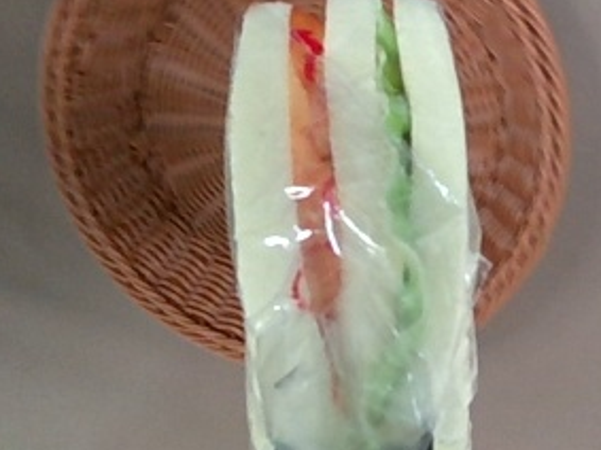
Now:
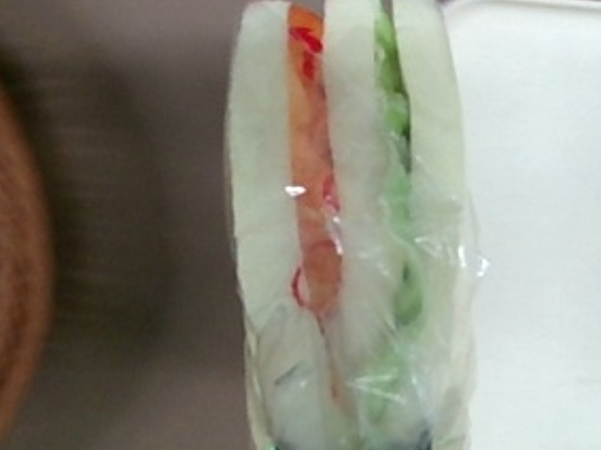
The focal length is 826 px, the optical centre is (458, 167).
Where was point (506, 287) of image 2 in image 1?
out of view
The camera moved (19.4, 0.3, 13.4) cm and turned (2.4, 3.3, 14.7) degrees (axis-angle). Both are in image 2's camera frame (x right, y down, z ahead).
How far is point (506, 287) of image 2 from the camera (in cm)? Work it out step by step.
Same point in image 1: out of view, so can't triangulate
Depth by eye ~ 37.8 cm
